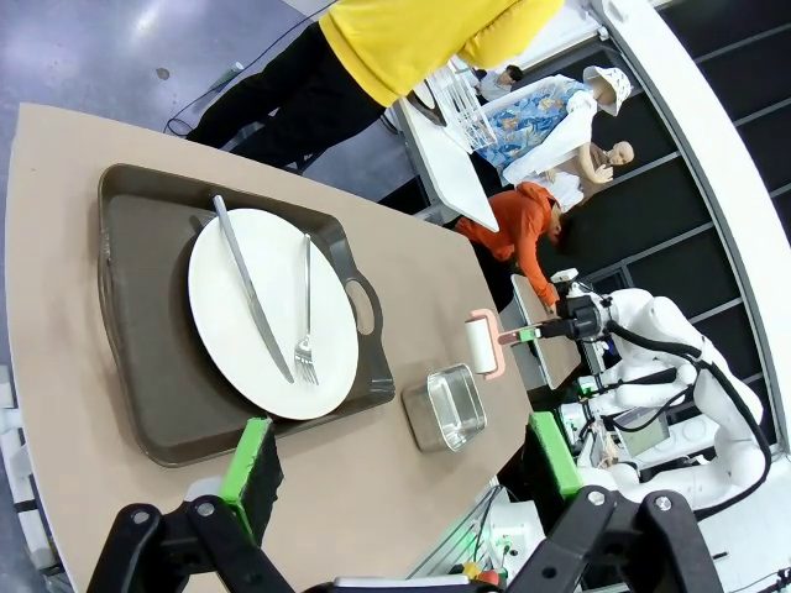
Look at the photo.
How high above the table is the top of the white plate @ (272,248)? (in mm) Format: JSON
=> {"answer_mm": 25}
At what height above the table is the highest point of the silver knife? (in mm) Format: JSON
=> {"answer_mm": 33}
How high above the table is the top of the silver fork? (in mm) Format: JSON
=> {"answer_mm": 17}
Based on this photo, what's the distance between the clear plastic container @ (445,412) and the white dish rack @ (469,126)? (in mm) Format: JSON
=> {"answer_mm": 1442}
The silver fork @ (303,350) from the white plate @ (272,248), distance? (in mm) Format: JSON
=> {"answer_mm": 129}
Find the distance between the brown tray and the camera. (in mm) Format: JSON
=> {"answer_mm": 366}
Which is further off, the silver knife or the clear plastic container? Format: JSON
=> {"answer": "clear plastic container"}
